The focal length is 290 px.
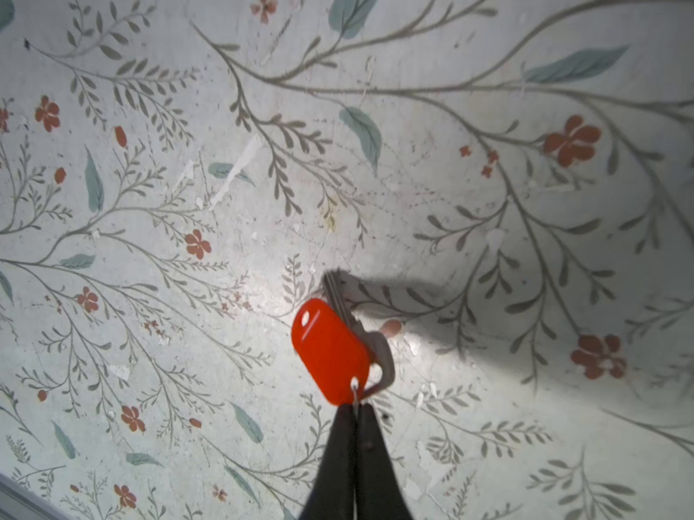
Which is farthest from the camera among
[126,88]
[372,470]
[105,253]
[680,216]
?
[105,253]

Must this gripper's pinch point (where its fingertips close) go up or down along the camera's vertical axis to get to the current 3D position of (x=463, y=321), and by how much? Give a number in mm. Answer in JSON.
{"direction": "up", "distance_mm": 24}

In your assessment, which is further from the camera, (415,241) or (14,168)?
(14,168)

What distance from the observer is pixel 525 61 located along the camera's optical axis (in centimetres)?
9.6

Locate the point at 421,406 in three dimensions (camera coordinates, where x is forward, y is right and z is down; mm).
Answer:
(133, 34, 62)

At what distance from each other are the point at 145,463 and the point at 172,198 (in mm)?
165

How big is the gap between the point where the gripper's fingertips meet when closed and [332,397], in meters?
0.016

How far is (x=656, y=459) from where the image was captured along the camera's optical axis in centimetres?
11.0

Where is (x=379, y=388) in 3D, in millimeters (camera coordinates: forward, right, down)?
(137, 15, 56)

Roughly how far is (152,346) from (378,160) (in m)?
0.158

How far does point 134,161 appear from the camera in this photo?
148mm

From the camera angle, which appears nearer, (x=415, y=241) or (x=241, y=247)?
(x=415, y=241)

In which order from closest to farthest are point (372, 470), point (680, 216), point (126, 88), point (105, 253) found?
point (372, 470) < point (680, 216) < point (126, 88) < point (105, 253)

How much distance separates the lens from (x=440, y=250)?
0.116 metres

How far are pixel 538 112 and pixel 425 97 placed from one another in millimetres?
39

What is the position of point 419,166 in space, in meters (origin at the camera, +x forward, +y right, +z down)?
(0.112, 0.028, -0.034)

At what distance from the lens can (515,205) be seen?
4.16 inches

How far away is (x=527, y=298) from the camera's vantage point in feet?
0.365

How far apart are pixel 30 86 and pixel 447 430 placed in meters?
0.265

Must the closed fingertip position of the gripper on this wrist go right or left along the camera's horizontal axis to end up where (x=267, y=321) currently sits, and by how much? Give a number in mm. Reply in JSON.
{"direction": "left", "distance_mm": 41}

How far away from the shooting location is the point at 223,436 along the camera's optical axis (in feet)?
0.561

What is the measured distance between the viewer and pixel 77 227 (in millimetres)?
169

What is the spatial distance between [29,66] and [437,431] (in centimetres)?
26.6

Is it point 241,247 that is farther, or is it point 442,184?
point 241,247

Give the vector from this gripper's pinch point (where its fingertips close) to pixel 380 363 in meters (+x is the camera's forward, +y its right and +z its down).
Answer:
(0.039, 0.013, -0.004)

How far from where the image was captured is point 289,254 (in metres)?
0.136

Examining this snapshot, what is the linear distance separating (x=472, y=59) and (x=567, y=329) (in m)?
0.100
